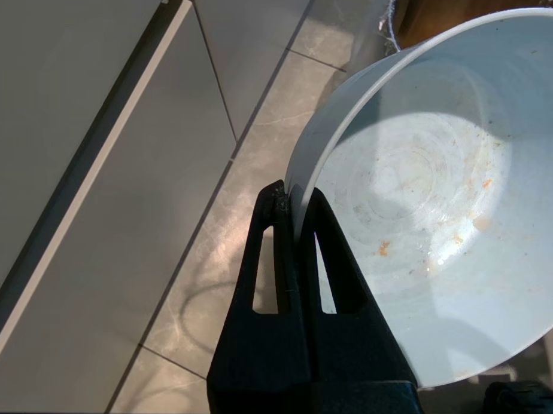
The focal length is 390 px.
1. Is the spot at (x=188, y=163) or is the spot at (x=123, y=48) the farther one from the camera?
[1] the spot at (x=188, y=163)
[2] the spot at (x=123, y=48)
1
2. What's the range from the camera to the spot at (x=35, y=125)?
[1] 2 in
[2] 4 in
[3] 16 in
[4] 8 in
4
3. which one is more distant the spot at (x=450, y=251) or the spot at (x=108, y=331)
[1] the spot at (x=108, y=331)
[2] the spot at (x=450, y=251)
1
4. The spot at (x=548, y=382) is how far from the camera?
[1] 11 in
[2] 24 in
2
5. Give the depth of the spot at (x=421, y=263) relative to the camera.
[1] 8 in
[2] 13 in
1
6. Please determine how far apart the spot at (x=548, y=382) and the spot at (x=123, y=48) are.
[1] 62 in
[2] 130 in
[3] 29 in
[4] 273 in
3
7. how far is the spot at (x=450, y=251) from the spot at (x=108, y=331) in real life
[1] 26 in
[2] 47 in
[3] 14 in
3
